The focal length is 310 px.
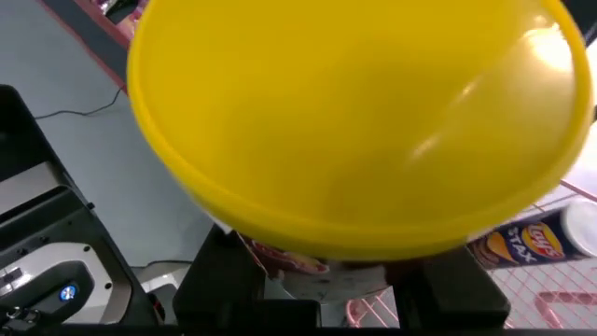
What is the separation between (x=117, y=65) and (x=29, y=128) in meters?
1.179

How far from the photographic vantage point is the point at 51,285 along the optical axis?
1.238 ft

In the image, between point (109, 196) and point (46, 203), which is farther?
point (109, 196)

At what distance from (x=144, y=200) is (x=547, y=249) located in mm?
1255

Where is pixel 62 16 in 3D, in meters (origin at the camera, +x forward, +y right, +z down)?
(1.664, -1.274, -0.845)

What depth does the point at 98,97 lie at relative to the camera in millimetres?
1466

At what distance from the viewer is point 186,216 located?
47.44 inches

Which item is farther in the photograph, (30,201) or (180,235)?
(180,235)

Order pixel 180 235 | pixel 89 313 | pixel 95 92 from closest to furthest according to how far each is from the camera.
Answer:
1. pixel 89 313
2. pixel 180 235
3. pixel 95 92

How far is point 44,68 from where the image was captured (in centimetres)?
154.7

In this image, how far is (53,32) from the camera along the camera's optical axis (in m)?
1.670

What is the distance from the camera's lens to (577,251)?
1.164ft

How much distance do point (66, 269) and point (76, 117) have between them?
4.320 feet

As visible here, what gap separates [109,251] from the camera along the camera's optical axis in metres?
0.401

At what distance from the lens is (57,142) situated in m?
1.348

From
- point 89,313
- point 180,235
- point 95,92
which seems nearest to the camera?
point 89,313

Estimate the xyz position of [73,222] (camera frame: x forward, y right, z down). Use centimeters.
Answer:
(41.0, -29.8, 7.0)

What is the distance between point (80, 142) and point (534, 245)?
160.0 centimetres

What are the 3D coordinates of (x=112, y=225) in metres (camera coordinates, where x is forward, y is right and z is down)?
(1.181, -0.707, 0.211)

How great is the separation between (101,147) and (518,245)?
59.00 inches

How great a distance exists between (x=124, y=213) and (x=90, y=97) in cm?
66.2

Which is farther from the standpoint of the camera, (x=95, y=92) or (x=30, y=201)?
(x=95, y=92)

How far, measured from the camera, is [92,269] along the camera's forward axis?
38.2cm
